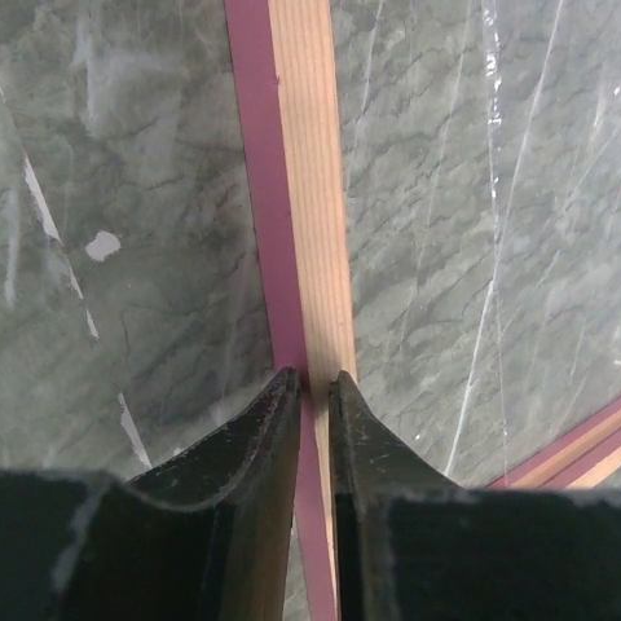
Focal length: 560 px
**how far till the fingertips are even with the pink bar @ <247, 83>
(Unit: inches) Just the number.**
1.6

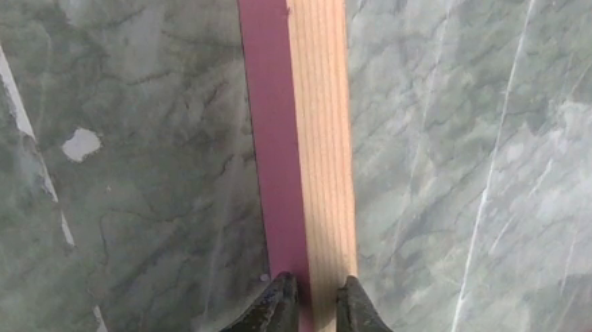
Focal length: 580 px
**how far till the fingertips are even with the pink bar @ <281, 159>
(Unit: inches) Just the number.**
0.7

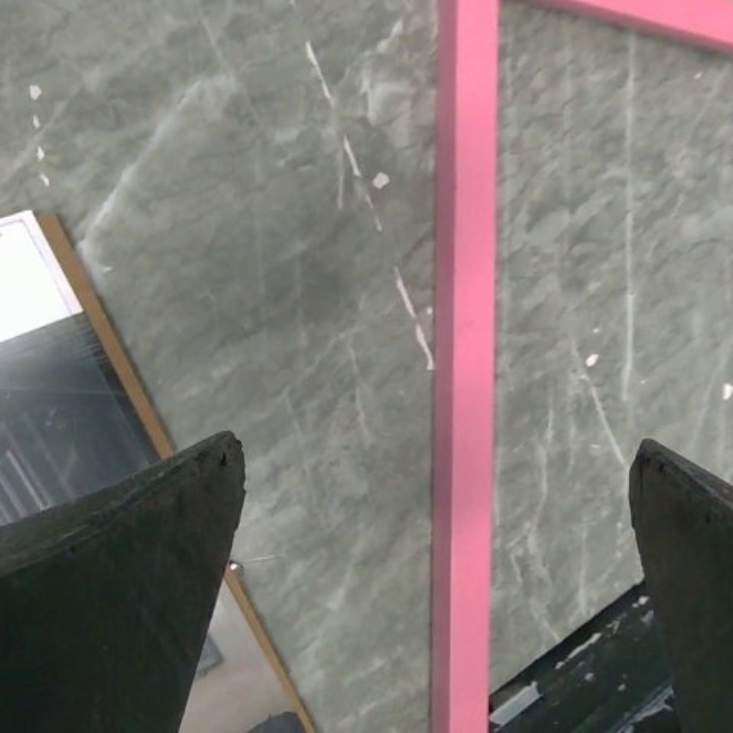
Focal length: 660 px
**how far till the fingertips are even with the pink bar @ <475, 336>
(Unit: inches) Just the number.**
4.5

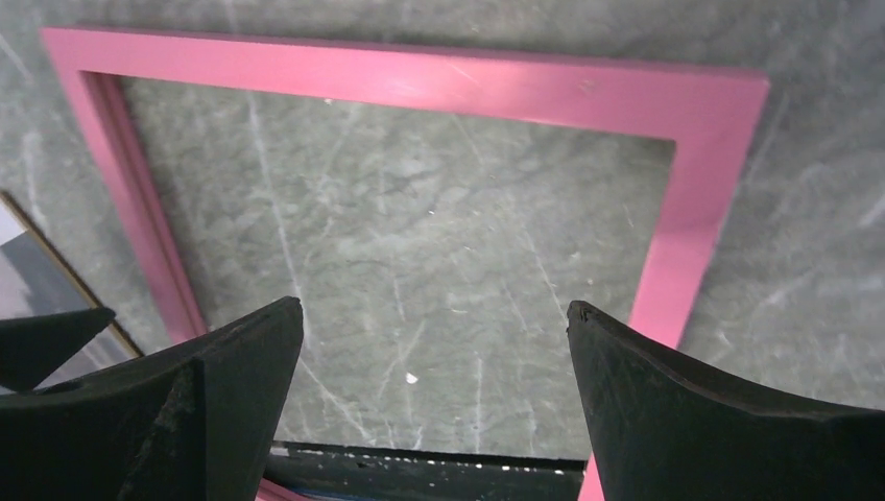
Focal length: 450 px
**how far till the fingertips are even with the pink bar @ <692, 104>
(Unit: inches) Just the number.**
1.7

